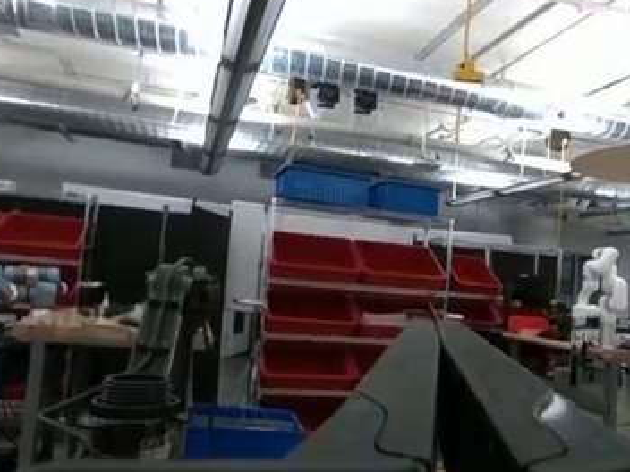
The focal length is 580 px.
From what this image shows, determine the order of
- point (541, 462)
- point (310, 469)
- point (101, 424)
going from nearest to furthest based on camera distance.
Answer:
1. point (310, 469)
2. point (541, 462)
3. point (101, 424)

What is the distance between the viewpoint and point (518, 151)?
4680 mm

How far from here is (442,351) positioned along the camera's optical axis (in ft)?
0.29

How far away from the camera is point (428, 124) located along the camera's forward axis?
183.51 inches

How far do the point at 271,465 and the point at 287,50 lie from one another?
3913 millimetres

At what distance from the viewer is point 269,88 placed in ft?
14.68

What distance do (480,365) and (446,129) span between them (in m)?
4.80

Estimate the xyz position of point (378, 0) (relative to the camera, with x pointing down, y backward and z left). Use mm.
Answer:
(-1422, -3471, -392)

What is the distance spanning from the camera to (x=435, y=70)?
4.05m

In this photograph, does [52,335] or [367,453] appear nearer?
[367,453]

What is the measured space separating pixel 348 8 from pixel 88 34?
156.2 centimetres

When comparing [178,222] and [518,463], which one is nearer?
[518,463]

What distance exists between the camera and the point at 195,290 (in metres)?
0.75

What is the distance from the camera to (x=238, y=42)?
97.40 inches

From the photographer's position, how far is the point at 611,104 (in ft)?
14.10

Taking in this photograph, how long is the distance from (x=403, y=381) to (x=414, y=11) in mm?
3777

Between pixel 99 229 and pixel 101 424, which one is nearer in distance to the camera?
pixel 101 424

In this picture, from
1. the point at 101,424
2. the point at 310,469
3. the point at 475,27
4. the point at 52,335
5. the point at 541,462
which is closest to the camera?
the point at 310,469

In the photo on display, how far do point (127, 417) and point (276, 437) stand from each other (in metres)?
1.03

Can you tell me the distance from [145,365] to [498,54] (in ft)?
12.60

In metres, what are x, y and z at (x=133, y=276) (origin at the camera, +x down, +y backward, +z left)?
(0.251, -3.730, 1.113)

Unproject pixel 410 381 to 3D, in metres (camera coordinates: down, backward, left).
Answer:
(0.020, -0.077, -0.013)

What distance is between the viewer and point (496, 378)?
0.08 m
